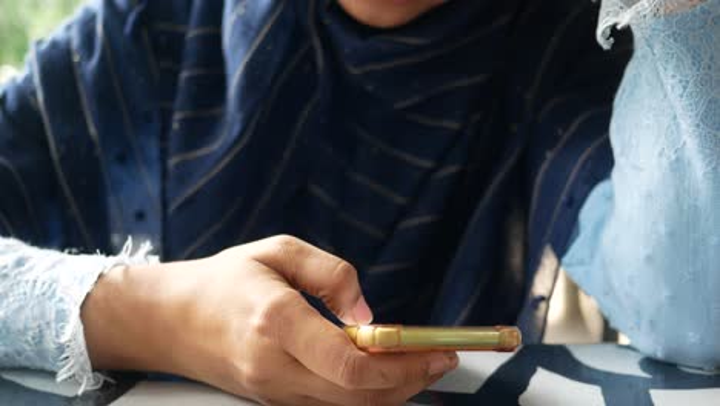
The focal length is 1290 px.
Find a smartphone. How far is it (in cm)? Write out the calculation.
Location: (433, 339)
Edges: (348, 336), (520, 339)
Size in pixels = sqrt((520 - 348)**2 + (339 - 336)**2) = 172 px
Actual size ~ 8.0 cm
Depth = focal length * actual size / size in pixels = 1290 * 8.0 / 172 = 60.0 cm
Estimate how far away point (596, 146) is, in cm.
86.1
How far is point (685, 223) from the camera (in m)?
0.72
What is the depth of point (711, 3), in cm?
66.8
